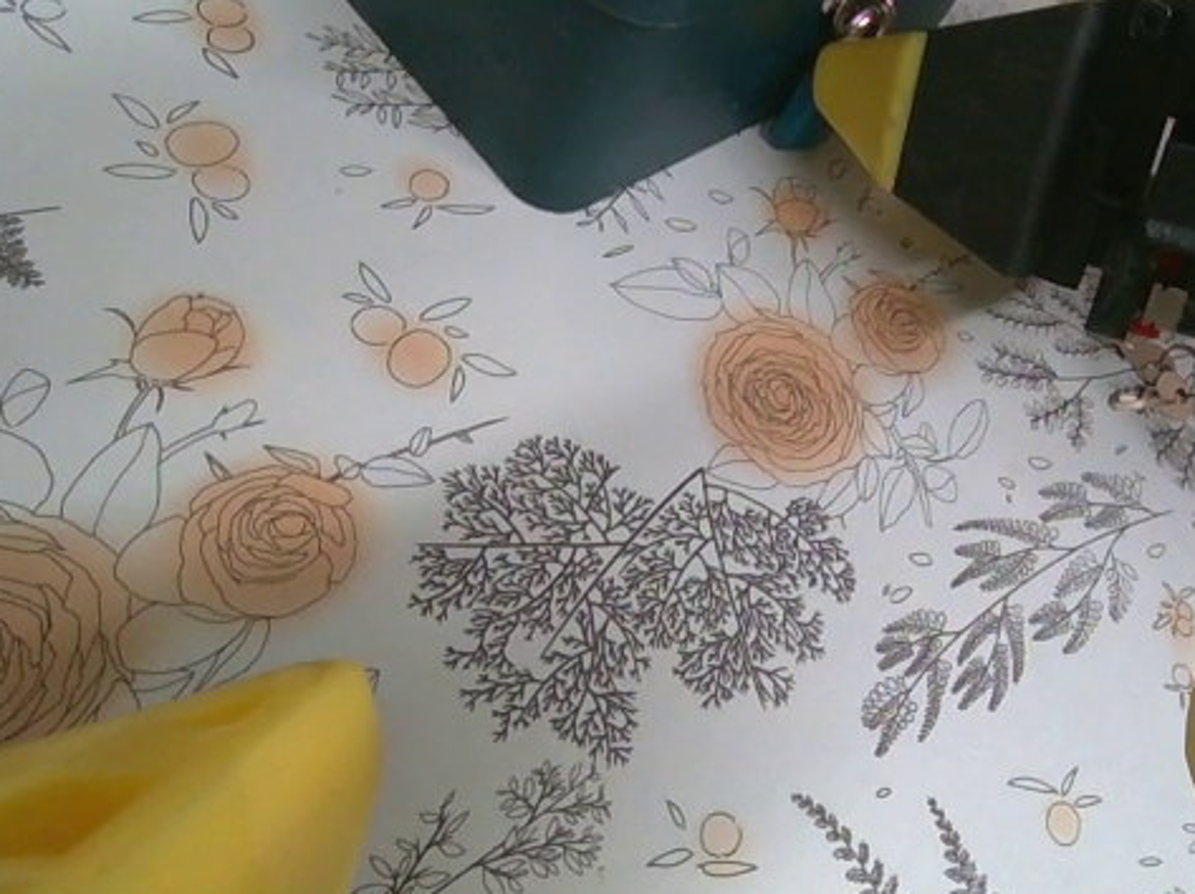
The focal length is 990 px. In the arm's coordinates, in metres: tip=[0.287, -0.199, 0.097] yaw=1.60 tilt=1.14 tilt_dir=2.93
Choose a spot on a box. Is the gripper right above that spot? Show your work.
Box: pixel (456, 13)
Where the gripper would land: (516, 839)
Offset right in the image ~ -0.044 m
Offset up in the image ~ 0.144 m
Image right, in the arm's axes = (cos(yaw), sin(yaw)) = (cos(1.60), sin(1.60)) = (-0.029, 1.000)
Image up, in the arm's axes = (-sin(yaw), cos(yaw)) = (-1.000, -0.029)
Move = offset right * image right + offset up * image up = -0.044 * (-0.029, 1.000) + 0.144 * (-1.000, -0.029) = (-0.143, -0.048) m
New position = tip + move = (0.287, -0.199) + (-0.143, -0.048) = (0.144, -0.247) m
Distance to move = sqrt((-0.143)**2 + (-0.048)**2) = 0.151 m
Lined up (within 0.02 m)? 0.151 >= 0.02, so no
